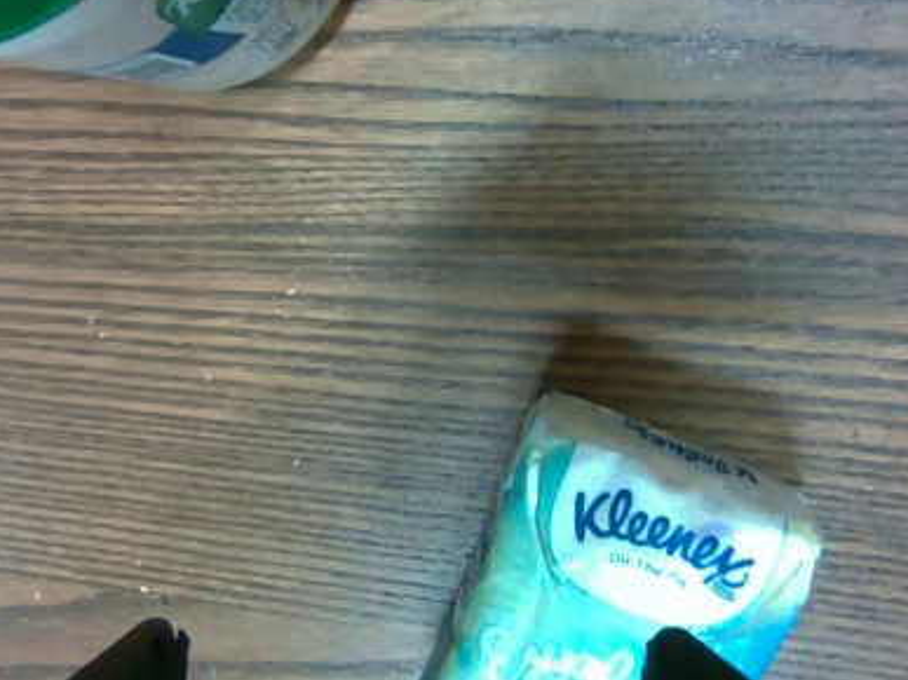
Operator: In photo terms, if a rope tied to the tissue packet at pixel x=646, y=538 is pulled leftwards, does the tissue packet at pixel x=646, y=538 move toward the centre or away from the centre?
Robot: toward the centre
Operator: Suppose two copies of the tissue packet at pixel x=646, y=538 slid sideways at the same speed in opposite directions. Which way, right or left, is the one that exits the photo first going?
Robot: right
